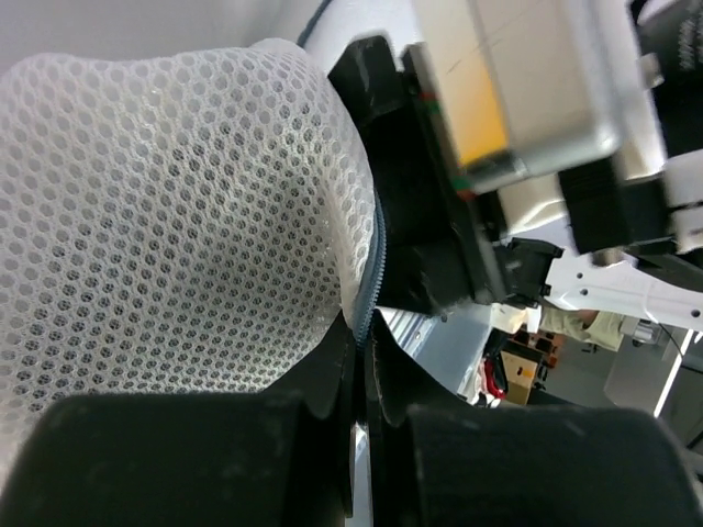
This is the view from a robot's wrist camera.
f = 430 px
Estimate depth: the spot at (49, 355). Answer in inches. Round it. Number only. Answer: 4
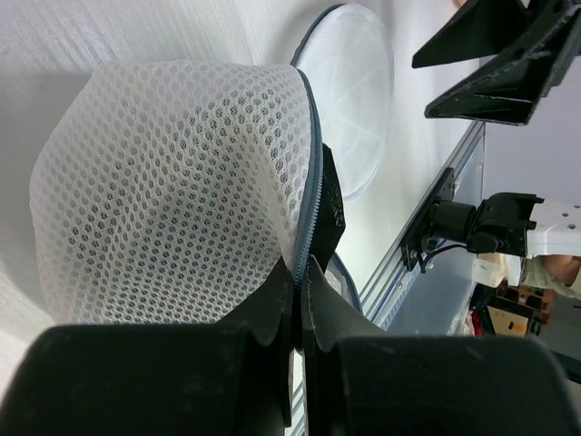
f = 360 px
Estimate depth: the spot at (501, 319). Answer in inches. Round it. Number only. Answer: 144
